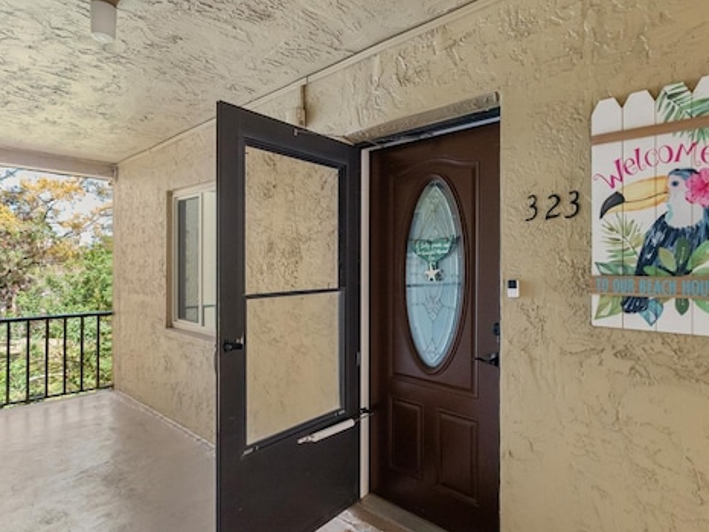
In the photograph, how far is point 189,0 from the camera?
1.74m

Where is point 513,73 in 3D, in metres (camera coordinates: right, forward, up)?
(0.64, 1.52, 0.76)

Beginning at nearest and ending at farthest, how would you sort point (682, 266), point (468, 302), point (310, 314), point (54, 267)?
point (682, 266)
point (468, 302)
point (310, 314)
point (54, 267)

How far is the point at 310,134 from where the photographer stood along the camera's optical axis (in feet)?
6.75

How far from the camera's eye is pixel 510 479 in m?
1.56

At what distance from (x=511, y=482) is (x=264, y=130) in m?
1.87

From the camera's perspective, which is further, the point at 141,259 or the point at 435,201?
the point at 141,259

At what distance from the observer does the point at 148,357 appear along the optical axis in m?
4.13

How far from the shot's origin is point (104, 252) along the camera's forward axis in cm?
749

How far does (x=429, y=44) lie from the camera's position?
70.5 inches

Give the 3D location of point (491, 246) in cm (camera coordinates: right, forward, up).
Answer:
(67, 186, 10)

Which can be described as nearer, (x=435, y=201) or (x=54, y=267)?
(x=435, y=201)

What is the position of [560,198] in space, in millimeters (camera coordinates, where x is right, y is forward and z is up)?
(769, 1398, 249)

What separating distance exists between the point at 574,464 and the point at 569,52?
4.95ft

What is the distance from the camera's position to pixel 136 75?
249cm

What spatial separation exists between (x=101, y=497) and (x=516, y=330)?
275 centimetres

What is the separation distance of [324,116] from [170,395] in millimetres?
2934

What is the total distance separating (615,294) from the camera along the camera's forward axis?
127 centimetres

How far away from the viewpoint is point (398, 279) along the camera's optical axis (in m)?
2.30

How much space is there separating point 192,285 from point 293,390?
1.93 metres

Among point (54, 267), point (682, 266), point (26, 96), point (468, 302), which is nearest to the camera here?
point (682, 266)

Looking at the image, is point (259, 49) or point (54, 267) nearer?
point (259, 49)

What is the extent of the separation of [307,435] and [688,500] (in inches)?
62.3
